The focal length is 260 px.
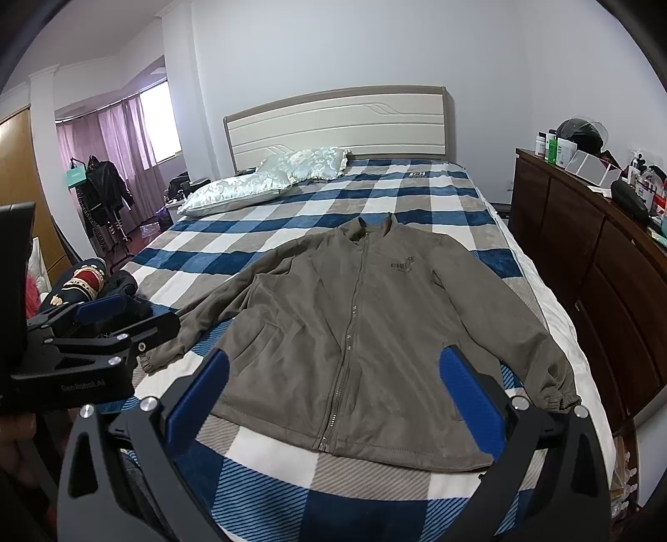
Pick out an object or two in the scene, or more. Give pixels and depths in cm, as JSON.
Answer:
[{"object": "brown zip-up jacket", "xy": [359, 334], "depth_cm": 46.5}]

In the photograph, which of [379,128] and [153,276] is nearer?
[153,276]

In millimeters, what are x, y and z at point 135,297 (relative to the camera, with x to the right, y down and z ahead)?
(-700, 63, 709)

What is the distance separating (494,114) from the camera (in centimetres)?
126.0

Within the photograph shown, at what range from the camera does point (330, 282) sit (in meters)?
0.61

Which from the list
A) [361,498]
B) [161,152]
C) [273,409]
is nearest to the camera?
[361,498]

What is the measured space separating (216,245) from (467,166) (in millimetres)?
1720

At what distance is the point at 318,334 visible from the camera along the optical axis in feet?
1.54

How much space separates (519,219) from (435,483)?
128.6 cm

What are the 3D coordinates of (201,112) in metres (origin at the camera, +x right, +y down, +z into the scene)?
(-1.204, -1.521, 1.736)

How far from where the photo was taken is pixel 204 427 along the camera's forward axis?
0.35 m

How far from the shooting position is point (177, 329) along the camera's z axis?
14.9cm

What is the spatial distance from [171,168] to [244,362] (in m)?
4.33

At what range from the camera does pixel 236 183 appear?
129.2 centimetres

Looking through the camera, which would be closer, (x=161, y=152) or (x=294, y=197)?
(x=294, y=197)

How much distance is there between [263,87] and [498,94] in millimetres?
1764

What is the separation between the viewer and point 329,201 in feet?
3.80

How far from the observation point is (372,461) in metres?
0.29
